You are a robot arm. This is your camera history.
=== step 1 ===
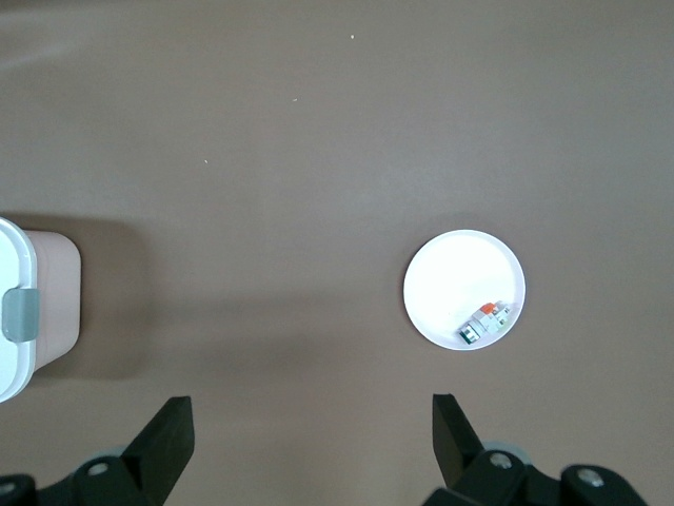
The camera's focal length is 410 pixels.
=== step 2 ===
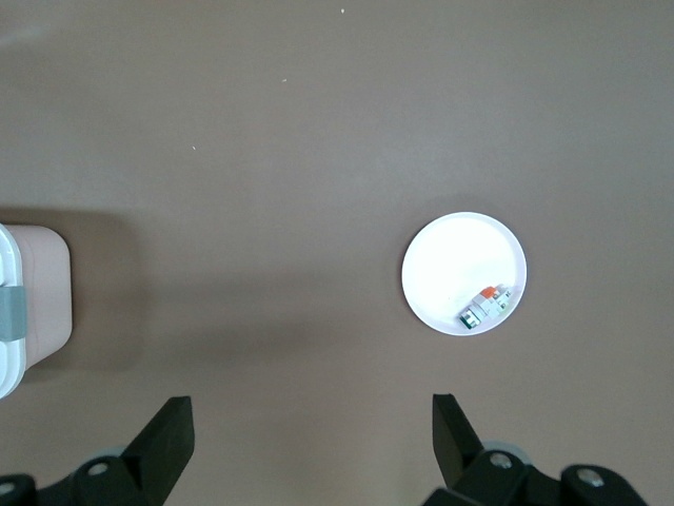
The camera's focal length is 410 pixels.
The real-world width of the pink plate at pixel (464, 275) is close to 0.185m.
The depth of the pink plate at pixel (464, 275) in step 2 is 0.616m.
